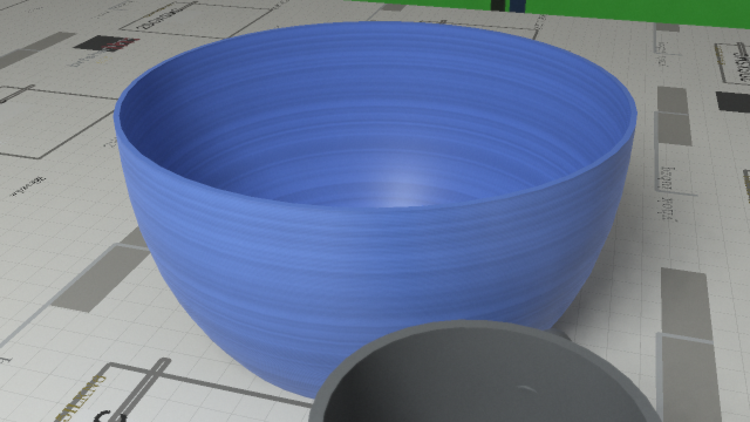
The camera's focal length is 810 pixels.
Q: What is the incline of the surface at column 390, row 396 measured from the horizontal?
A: 90°
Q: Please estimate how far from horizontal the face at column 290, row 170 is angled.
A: 65°
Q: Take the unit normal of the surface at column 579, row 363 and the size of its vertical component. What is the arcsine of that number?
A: 0°
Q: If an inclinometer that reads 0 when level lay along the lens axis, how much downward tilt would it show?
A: 29°
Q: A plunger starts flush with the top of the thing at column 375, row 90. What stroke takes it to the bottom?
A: 9.6 centimeters
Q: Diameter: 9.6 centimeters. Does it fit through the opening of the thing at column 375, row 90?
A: yes
